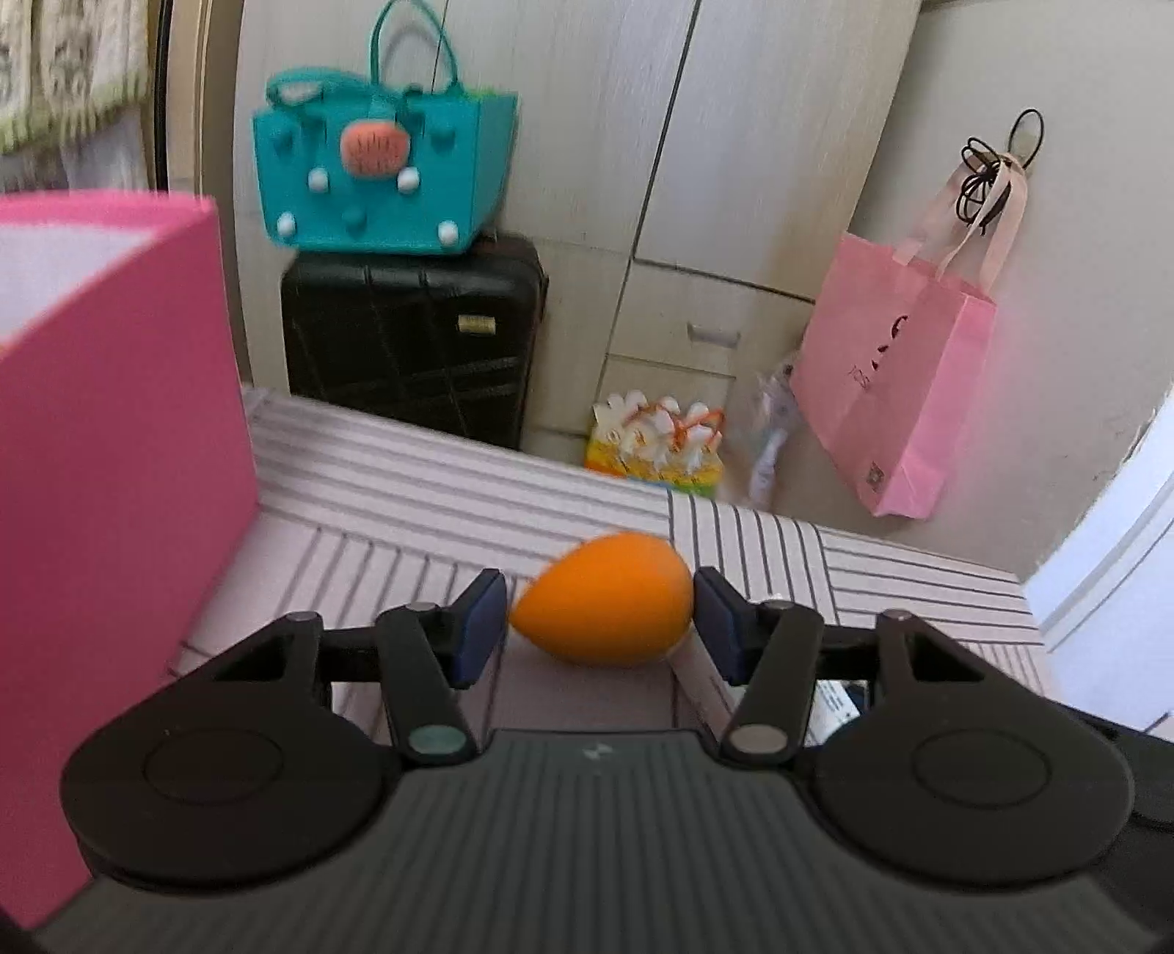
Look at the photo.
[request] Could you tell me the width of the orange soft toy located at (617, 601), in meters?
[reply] 0.04
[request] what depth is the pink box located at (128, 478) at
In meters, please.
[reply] 0.09
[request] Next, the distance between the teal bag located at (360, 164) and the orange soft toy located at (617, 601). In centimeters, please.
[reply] 61
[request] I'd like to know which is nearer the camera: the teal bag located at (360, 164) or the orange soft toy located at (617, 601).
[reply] orange soft toy
